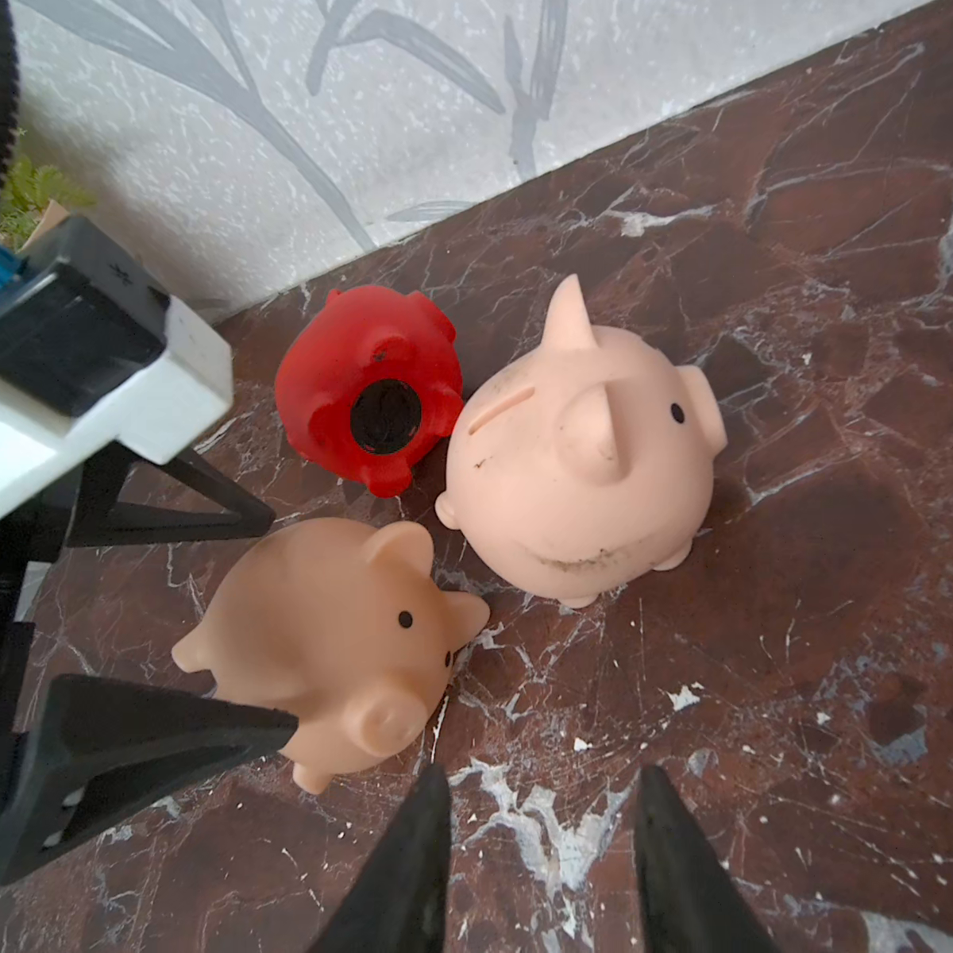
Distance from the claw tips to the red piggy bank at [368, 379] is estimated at 0.252 metres.
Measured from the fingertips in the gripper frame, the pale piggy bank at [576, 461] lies 0.012 metres right, 0.012 metres up and 0.104 metres forward.
